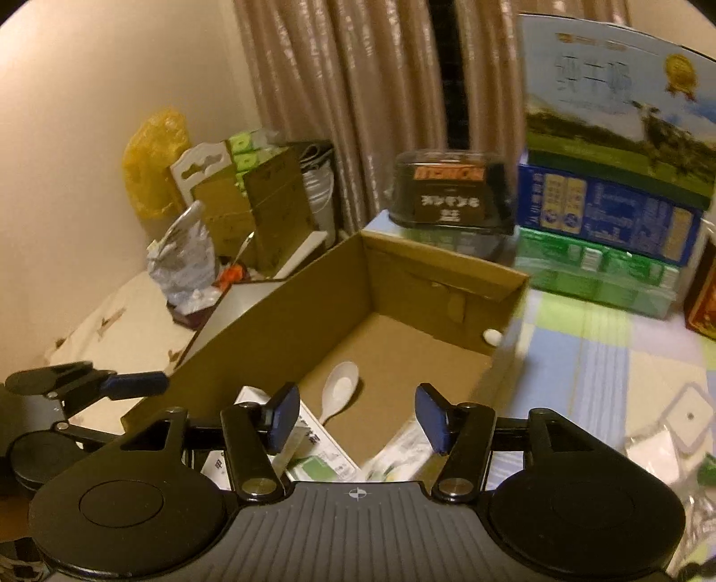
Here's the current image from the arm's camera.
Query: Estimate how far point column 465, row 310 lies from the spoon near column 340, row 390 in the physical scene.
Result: about 6.5 inches
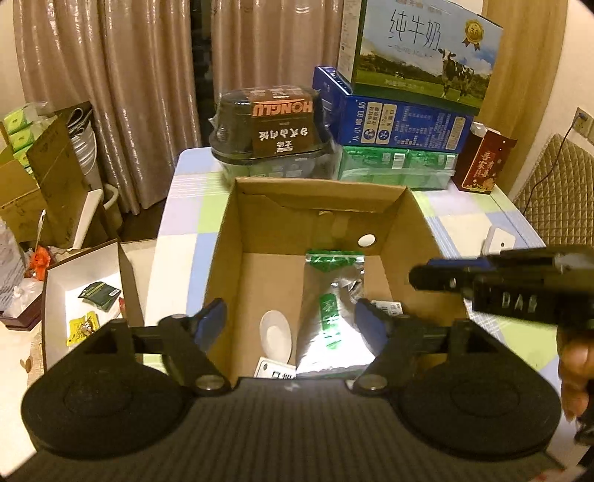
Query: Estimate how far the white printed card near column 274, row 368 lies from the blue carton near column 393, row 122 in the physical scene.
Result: about 16.4 inches
